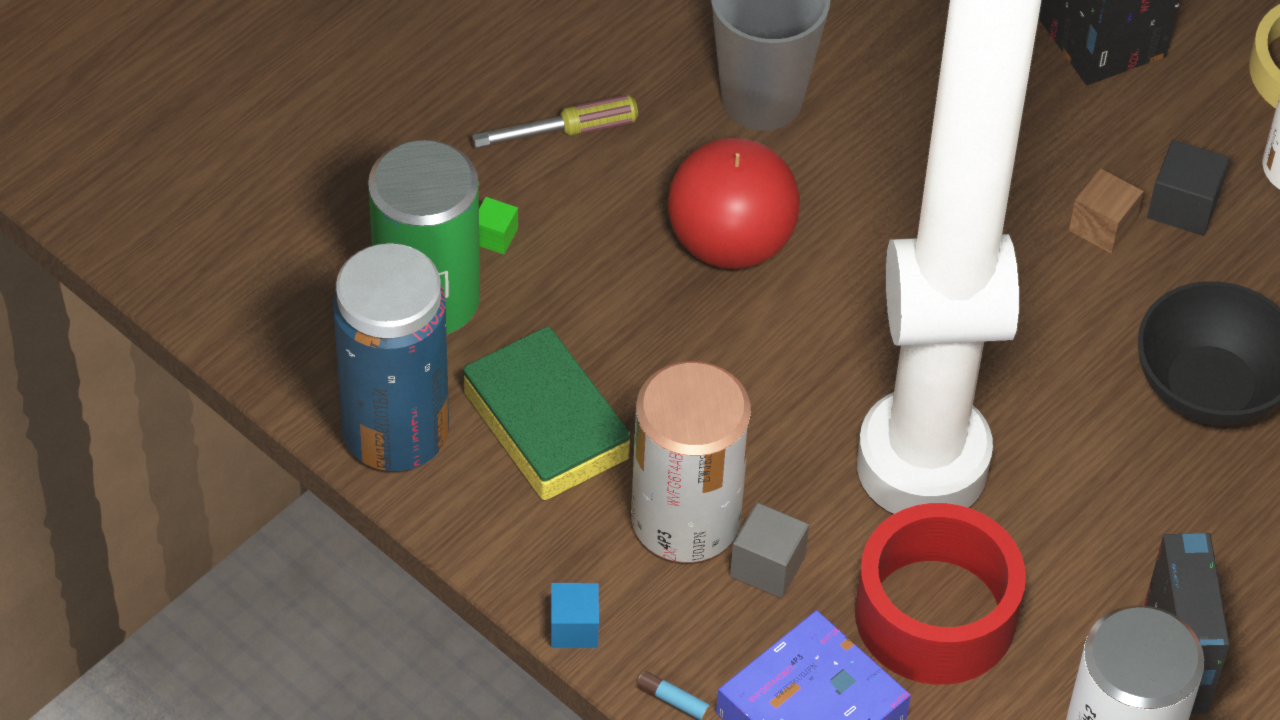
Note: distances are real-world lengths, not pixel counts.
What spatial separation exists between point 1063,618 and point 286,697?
1.064 meters

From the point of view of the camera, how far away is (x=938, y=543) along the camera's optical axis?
6.852 ft

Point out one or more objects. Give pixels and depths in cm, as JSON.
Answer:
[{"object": "block", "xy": [1105, 210], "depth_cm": 222.4}]

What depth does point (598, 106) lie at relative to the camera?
7.481 feet

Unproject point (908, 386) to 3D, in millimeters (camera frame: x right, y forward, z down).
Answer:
(157, 2047, 15)

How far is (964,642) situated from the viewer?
201.7 centimetres

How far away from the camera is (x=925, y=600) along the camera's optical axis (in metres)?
2.088

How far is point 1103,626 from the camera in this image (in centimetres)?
193.7

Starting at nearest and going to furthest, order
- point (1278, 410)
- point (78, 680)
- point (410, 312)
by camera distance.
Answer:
point (410, 312) < point (1278, 410) < point (78, 680)

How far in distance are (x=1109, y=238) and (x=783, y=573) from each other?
1.122ft

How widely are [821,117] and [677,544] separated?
1.194 feet

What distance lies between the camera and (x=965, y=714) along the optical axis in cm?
204.3

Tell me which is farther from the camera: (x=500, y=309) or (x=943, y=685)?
(x=500, y=309)

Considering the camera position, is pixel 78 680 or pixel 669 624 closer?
pixel 669 624

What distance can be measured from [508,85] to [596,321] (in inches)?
7.92

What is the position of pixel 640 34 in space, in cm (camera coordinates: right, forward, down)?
(0.0, 234.2, -21.7)

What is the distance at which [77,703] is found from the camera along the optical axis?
2974 millimetres

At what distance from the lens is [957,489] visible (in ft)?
6.879
